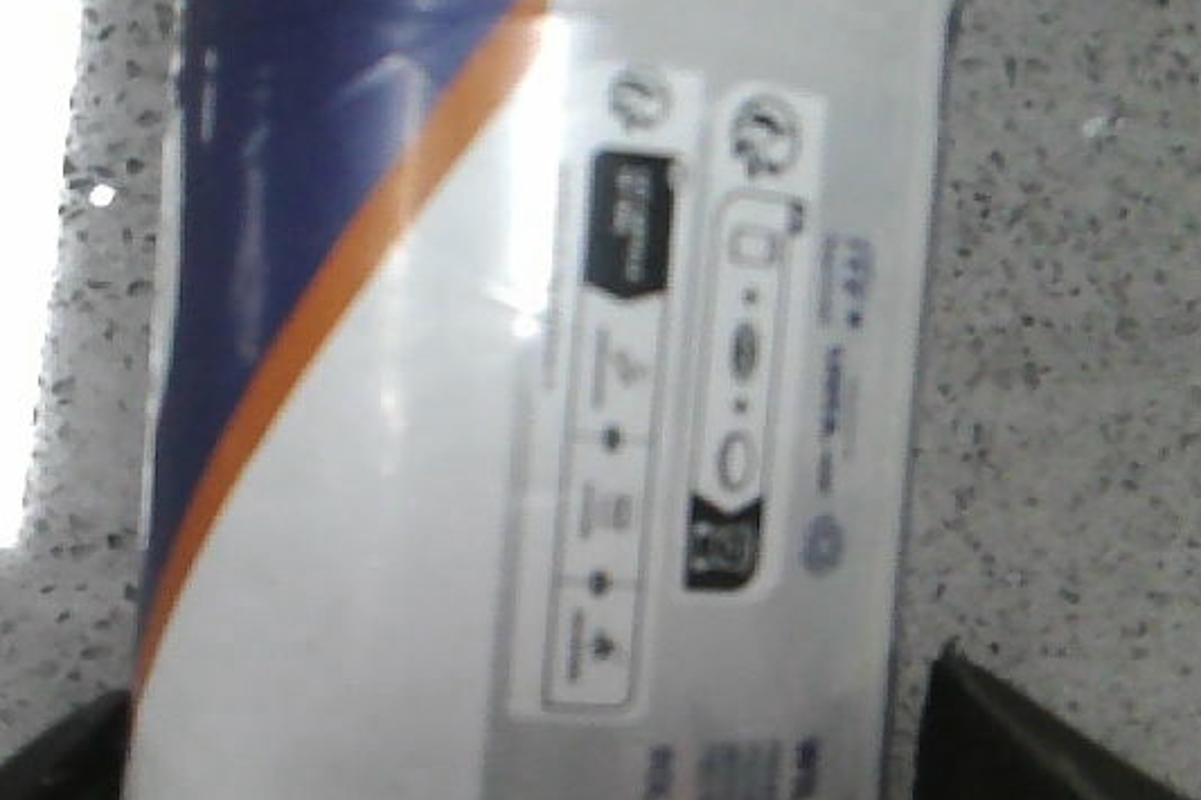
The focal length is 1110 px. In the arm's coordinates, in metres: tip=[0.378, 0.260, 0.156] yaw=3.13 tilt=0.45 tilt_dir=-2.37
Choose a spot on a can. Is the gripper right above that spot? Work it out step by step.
Can: pixel (546, 255)
Where the gripper would land: (544, 758)
Error right in the picture ≈ -0.013 m
Error up in the picture ≈ 0.047 m
Picture right, in the arm's axes = (cos(yaw), sin(yaw)) = (cos(3.13), sin(3.13)) = (-1.000, 0.012)
Picture up, in the arm's axes = (-sin(yaw), cos(yaw)) = (-0.012, -1.000)
Move = error right · picture right + error up · picture up = -0.013 · (-1.000, 0.012) + 0.047 · (-0.012, -1.000) = (0.012, -0.047) m
New position = tip + move = (0.378, 0.260) + (0.012, -0.047) = (0.390, 0.213) m
Distance to move = √(0.012² + (-0.047)²) = 0.049 m
Lined up (within 0.02 m)? 0.049 ≥ 0.02, so no
